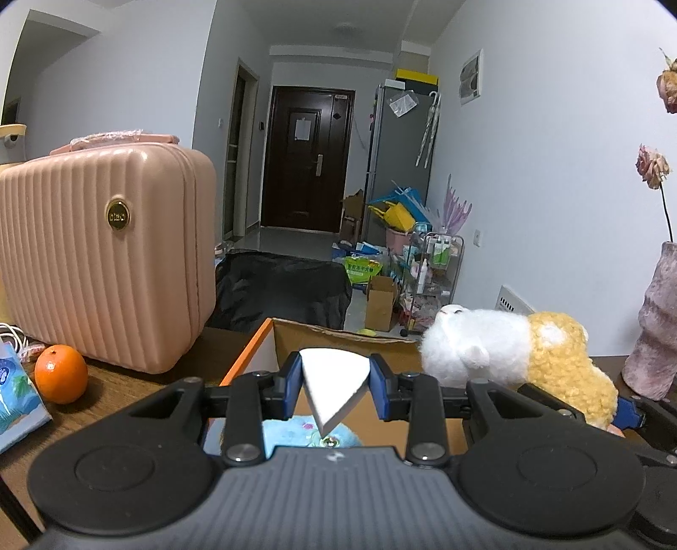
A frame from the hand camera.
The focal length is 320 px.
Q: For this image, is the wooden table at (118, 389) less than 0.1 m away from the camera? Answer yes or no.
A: No
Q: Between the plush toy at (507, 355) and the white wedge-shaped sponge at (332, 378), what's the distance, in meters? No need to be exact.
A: 0.10 m
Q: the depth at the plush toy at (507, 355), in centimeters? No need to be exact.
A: 15 cm
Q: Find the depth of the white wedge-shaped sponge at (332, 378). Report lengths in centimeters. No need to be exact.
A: 13 cm
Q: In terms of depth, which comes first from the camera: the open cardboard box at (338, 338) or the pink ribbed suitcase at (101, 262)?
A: The pink ribbed suitcase
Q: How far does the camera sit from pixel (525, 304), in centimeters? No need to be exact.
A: 107 cm
